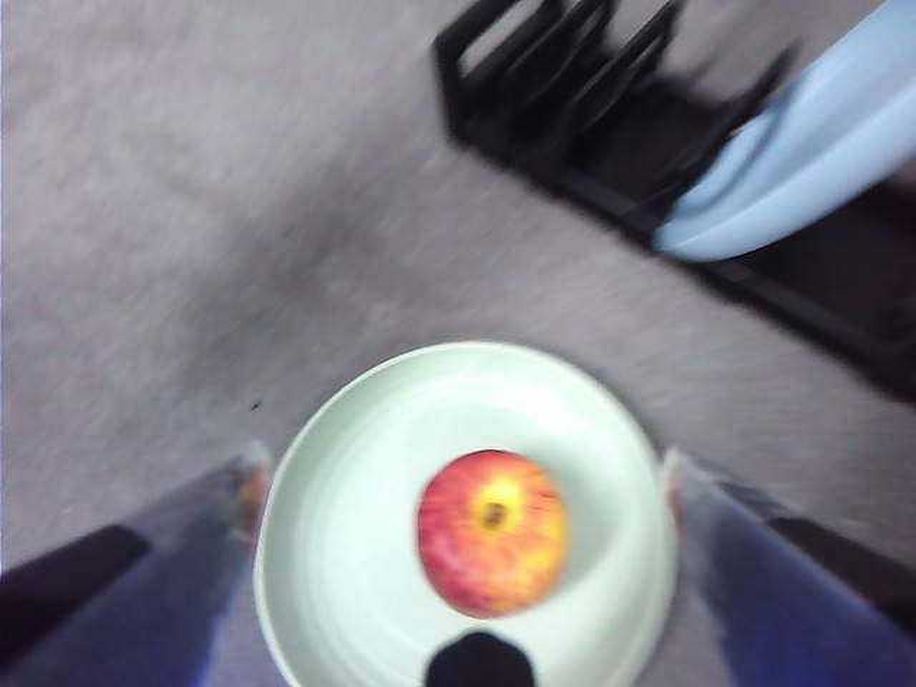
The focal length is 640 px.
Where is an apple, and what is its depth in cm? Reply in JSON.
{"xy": [491, 515], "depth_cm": 27.4}
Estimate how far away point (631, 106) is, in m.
0.43
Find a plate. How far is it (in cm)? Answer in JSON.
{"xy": [351, 614], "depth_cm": 31.4}
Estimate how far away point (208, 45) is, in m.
0.52
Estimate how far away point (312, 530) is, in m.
0.33
